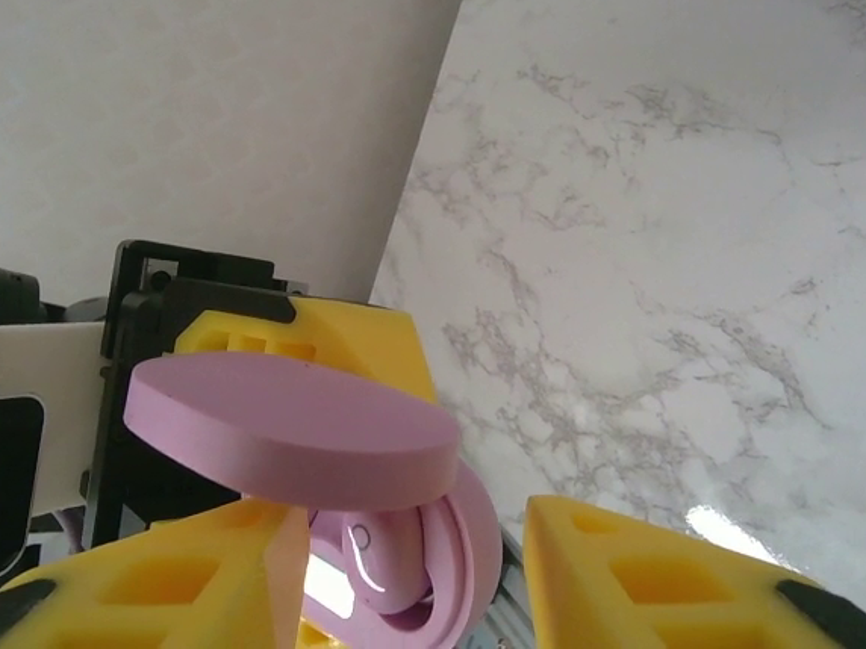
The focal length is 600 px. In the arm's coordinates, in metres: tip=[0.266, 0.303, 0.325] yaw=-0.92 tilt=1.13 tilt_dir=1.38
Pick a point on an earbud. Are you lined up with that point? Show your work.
Earbud: at (380, 542)
Where the gripper would land, going straight down: (450, 515)
Gap right in the picture ~ -0.011 m
Gap up in the picture ~ -0.005 m
Picture right, in the arm's axes = (cos(yaw), sin(yaw)) = (cos(-0.92), sin(-0.92)) = (0.606, -0.796)
Picture up, in the arm's axes = (-sin(yaw), cos(yaw)) = (0.796, 0.606)
Move = gap right * picture right + gap up * picture up = -0.011 * (0.606, -0.796) + (-0.005) * (0.796, 0.606) = (-0.011, 0.006) m
New position = tip + move = (0.266, 0.303) + (-0.011, 0.006) = (0.255, 0.309) m
Length of the move = sqrt((-0.011)**2 + 0.006**2) = 0.013 m
Lined up (within 0.02 m)? 0.013 < 0.02, so yes
